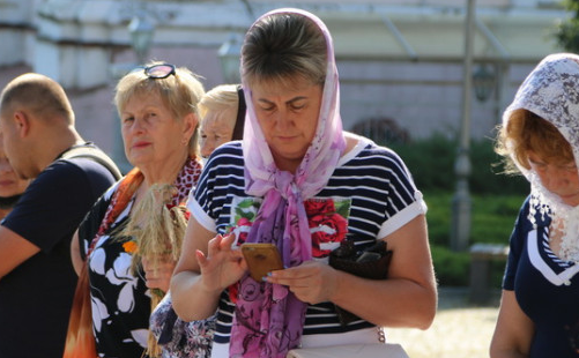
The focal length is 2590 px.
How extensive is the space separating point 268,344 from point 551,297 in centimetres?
70

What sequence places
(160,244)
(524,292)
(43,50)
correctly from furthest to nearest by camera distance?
(43,50) → (160,244) → (524,292)

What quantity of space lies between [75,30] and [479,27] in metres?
6.91

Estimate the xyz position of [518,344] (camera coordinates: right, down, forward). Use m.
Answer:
(0.57, 0.41, 6.46)

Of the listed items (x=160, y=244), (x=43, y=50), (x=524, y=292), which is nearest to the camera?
(x=524, y=292)

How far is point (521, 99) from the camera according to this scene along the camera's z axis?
622cm

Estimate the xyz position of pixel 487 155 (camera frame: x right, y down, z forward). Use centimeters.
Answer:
(272, -33, 3577)

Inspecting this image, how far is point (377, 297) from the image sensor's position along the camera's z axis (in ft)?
20.8

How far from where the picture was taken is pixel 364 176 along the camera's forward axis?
21.5 ft

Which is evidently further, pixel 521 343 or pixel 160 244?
pixel 160 244

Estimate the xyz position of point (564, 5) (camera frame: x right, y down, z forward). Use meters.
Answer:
(3.76, -2.38, 35.63)

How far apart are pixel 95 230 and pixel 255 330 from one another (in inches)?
80.8

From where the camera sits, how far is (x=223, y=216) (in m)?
6.72

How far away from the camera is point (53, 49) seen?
36616 mm

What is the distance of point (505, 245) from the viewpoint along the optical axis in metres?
28.5

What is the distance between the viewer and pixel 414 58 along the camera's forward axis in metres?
39.3

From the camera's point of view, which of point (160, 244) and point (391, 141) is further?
point (391, 141)

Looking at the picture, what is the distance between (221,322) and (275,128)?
1.84 ft

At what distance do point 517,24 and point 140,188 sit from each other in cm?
3203

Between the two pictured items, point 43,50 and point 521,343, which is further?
point 43,50

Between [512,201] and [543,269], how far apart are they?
27.3 meters

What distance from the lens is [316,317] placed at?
6490mm

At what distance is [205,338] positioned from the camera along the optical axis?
741 cm
